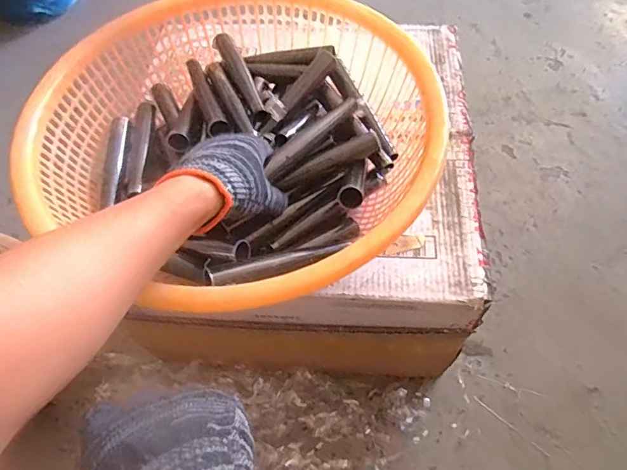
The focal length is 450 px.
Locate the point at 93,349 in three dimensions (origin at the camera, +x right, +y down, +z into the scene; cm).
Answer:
(-12.4, 6.4, 25.5)

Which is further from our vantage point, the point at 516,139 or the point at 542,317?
the point at 516,139

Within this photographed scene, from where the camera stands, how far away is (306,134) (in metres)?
0.46

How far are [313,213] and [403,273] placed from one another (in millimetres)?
115

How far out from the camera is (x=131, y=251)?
0.27 meters

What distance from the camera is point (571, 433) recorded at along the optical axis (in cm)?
66.4

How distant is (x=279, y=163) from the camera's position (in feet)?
1.47

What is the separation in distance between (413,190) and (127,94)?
14.75 inches

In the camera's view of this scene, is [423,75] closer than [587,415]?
Yes

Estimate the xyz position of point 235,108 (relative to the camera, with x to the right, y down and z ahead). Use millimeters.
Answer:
(-86, -139, 499)

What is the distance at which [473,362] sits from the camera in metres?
0.72

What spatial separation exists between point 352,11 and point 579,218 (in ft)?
1.96

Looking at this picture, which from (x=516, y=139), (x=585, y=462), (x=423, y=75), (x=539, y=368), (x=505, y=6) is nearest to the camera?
(x=423, y=75)

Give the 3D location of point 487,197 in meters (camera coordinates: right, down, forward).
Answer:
(0.333, -0.072, 0.868)

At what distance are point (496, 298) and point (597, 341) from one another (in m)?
0.16

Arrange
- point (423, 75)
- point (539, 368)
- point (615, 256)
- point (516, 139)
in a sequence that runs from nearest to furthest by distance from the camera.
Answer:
point (423, 75), point (539, 368), point (615, 256), point (516, 139)

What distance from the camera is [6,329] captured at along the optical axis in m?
0.20

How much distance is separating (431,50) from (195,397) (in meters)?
0.57

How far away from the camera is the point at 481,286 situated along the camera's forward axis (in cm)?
46.6

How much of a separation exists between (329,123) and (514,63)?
75.6 cm

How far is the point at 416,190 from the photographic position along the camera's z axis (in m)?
0.38

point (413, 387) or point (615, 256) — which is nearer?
point (413, 387)

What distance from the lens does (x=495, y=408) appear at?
684 mm
